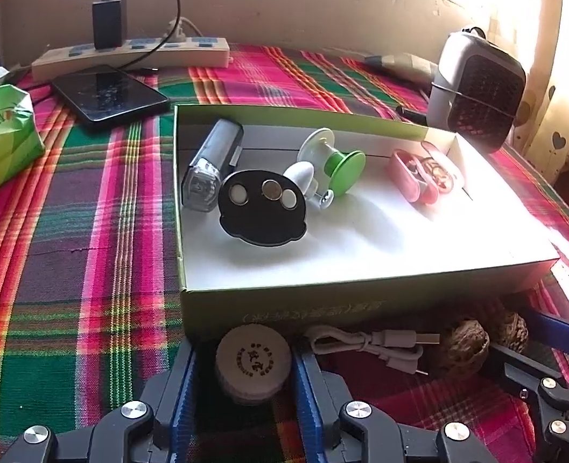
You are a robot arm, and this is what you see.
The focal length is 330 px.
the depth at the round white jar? ~10.8 cm.
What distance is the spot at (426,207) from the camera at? ~23.0 cm.
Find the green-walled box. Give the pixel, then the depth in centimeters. (272,313), 11.8 cm
